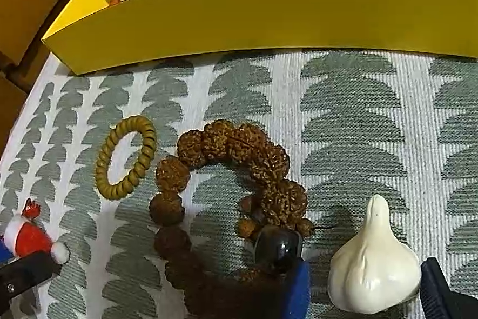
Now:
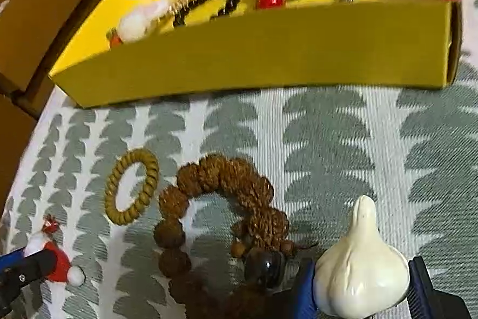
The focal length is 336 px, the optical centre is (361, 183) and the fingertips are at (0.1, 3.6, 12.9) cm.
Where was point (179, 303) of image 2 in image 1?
[176, 288]
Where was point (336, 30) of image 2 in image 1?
out of view
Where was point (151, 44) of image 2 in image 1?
[153, 0]
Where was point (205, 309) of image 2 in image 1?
[207, 295]
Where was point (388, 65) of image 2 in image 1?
[423, 28]
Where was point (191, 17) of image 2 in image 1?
out of view
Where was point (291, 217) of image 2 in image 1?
[310, 192]
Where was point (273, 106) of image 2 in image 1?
[289, 70]
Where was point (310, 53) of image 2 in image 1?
[334, 12]
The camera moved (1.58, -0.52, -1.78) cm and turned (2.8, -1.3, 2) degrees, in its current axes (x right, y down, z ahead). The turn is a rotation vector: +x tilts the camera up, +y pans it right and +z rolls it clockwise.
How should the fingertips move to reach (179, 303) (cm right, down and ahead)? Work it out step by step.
In image 1: (176, 288)
Lens distortion: too large to triangulate
Depth ≈ 15.7 cm
Right of the camera ≈ -10.1 cm
Down from the camera ≈ 6.6 cm
From the fingertips = (right, down, depth) − fingertips = (-10.1, 6.6, 15.7) − (0.1, 3.6, 12.9) = (-10.2, 3.0, 2.8) cm
Between the fingers? no
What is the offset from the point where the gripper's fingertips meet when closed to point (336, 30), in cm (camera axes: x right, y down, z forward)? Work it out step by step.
In image 1: out of view, so can't triangulate
Depth ≈ 14.6 cm
Right of the camera ≈ -1.2 cm
Down from the camera ≈ -7.2 cm
From the fingertips = (right, down, depth) − fingertips = (-1.2, -7.2, 14.6) − (0.1, 3.6, 12.9) = (-1.3, -10.8, 1.7) cm
Between the fingers? no
